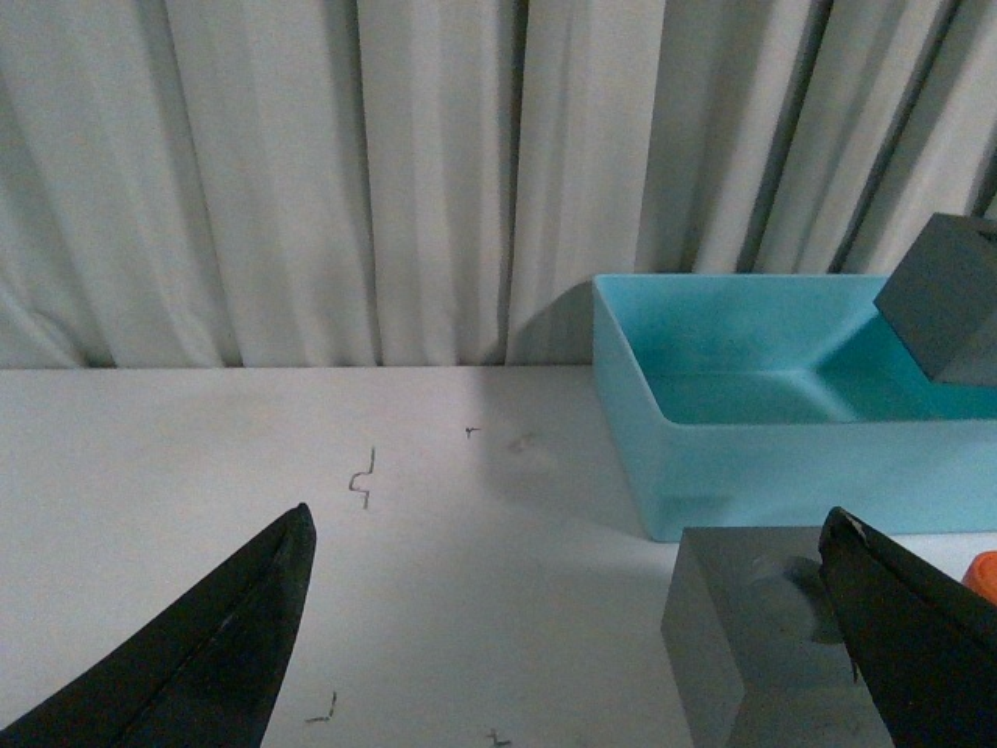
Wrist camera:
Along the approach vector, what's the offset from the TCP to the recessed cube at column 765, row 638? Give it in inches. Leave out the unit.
3.7
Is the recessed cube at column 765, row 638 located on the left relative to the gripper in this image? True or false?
False.
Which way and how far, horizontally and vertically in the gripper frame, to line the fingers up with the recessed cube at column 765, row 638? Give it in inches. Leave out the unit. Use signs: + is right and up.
(4.1, -6.1)
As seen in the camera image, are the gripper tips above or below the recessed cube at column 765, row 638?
Above.
